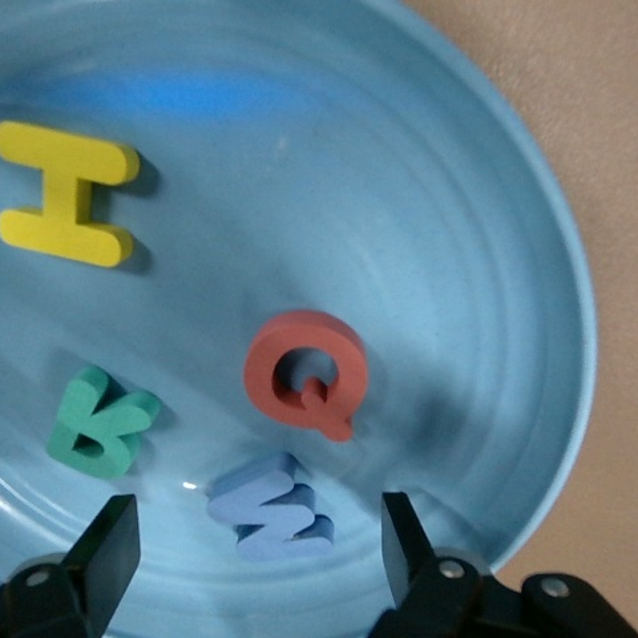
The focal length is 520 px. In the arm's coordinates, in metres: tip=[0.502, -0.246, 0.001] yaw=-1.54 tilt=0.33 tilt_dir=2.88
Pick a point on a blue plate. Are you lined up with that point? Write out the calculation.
Blue plate: at (348, 176)
Going straight down, the gripper lands at: (260, 508)
Offset right in the image: about 0.025 m
Offset up in the image: about 0.103 m
Image right, in the arm's axes = (cos(yaw), sin(yaw)) = (cos(-1.54), sin(-1.54)) = (0.031, -1.000)
Image up, in the arm's axes = (-sin(yaw), cos(yaw)) = (1.000, 0.031)
Move = offset right * image right + offset up * image up = 0.025 * (0.031, -1.000) + 0.103 * (1.000, 0.031) = (0.104, -0.022) m
Target = tip + move = (0.502, -0.246) + (0.104, -0.022) = (0.606, -0.268) m
Distance to move = sqrt(0.104^2 + (-0.022)^2) = 0.106 m
Lined up (within 0.02 m)? 0.106 >= 0.02, so no
